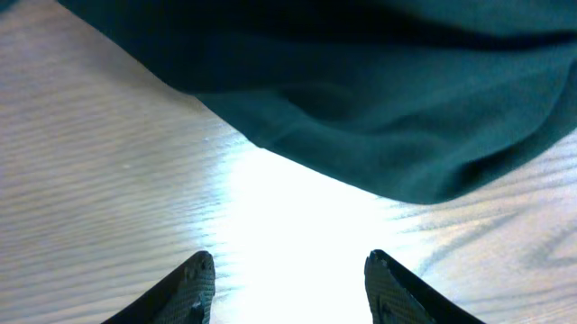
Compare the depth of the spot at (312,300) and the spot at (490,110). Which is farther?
spot at (312,300)
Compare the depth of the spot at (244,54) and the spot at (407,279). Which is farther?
spot at (244,54)
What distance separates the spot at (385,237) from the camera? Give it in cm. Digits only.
18.3
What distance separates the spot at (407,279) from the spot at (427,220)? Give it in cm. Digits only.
12.4
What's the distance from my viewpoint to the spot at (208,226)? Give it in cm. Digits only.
16.7
